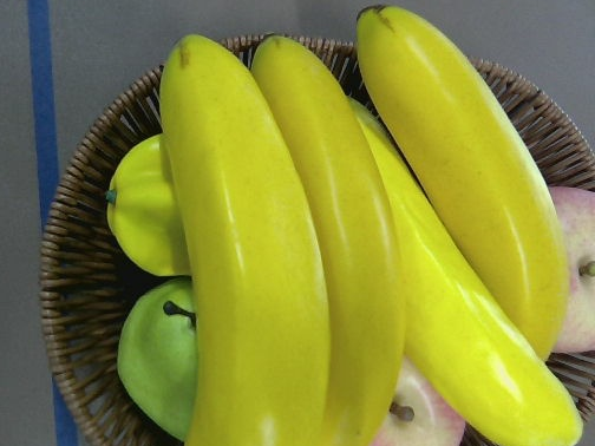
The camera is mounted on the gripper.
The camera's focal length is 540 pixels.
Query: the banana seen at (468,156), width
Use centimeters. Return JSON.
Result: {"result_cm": 4.2}
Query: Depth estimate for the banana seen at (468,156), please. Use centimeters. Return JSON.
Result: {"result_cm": 21.6}
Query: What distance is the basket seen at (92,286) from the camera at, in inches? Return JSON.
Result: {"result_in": 9.9}
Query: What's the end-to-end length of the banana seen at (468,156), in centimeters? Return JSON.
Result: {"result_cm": 15.0}
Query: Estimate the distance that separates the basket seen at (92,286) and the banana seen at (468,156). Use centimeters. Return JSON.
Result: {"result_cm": 17.0}
